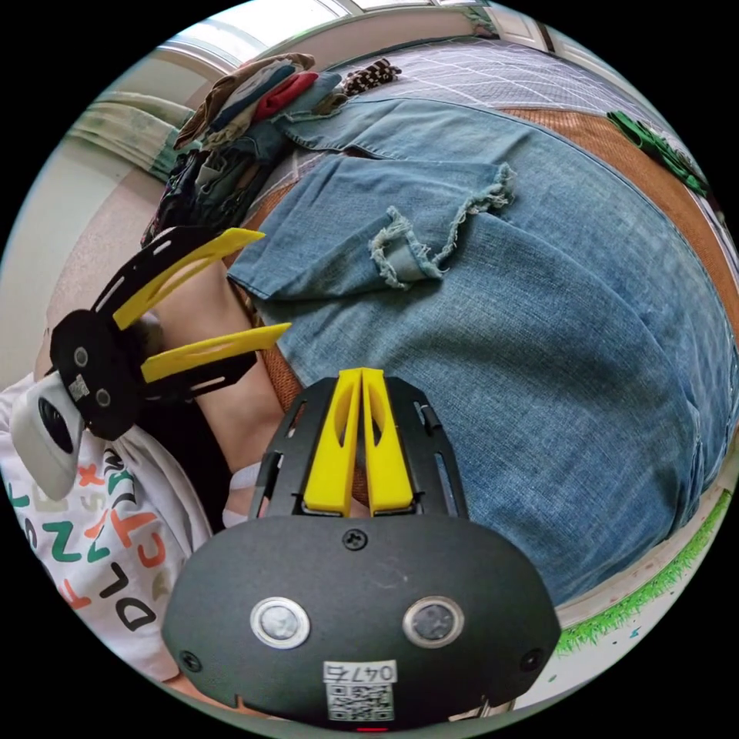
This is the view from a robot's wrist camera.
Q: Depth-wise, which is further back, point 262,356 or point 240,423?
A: point 262,356
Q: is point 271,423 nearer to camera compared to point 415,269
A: No
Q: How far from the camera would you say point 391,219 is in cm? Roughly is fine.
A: 21
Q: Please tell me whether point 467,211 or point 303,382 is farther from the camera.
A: point 303,382
